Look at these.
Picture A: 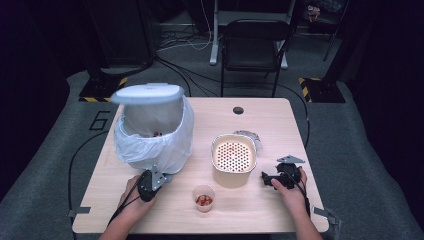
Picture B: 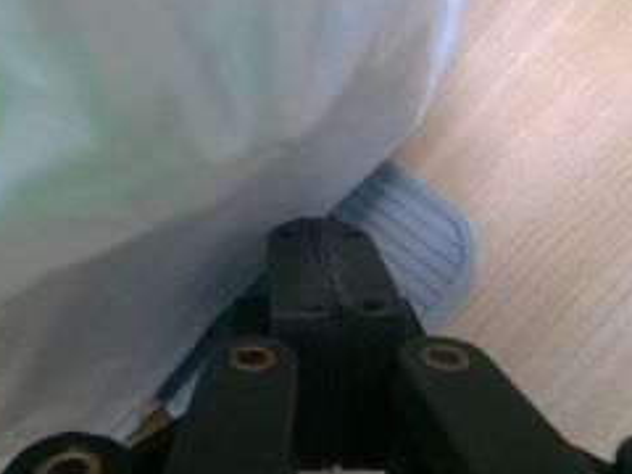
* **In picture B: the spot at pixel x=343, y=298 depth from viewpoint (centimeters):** 7.9
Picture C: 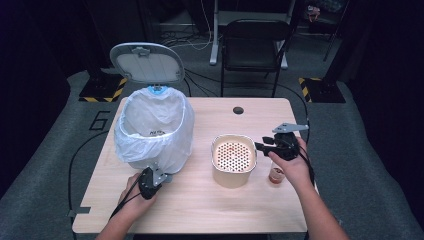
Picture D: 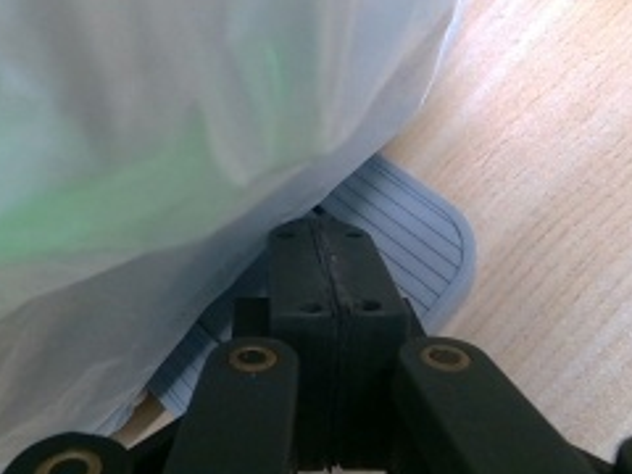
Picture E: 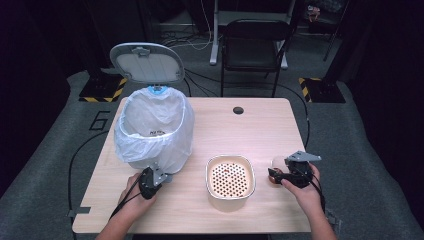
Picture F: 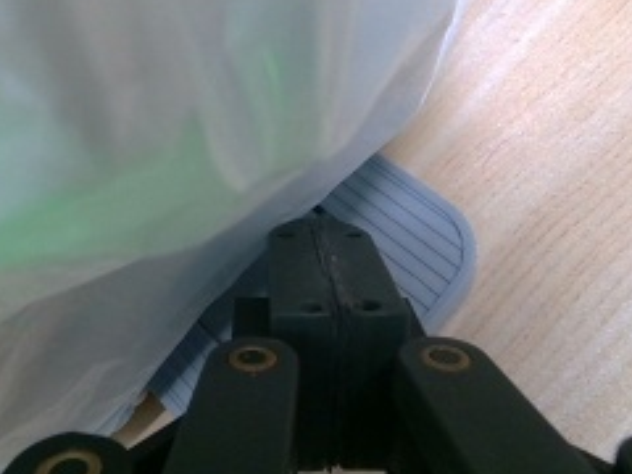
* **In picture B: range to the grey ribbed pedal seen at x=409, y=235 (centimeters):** 12.5
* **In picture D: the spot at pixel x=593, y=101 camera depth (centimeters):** 12.8
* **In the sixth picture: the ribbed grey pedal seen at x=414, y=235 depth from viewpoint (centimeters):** 11.8
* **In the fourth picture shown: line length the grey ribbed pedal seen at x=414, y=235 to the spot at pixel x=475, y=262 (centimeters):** 1.4
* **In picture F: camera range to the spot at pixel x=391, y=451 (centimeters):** 8.0
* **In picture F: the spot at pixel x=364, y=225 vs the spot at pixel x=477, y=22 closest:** spot at pixel x=364, y=225
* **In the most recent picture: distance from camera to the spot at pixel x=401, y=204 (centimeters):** 12.1
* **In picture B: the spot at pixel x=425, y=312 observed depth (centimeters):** 11.8
